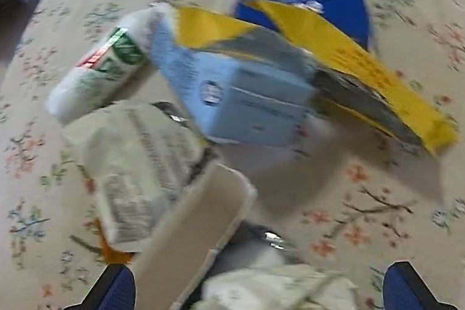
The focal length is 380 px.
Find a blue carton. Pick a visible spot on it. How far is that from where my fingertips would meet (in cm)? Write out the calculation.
Where the fingertips would meet: at (263, 272), depth ≈ 12.9 cm
Blue carton: at (238, 100), depth ≈ 15.7 cm
Forward = object depth − fingertip depth = 15.7 − 12.9 = 2.8 cm
Right of the fingertips ≈ -1.0 cm
Down from the fingertips ≈ -6.5 cm
Straight-line distance = √(forward² + right² + down²) = √(2.8² + (-1.0)² + (-6.5)²) = 7.1 cm
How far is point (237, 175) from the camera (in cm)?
16.2
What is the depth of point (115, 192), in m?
0.20
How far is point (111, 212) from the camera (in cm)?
19.5
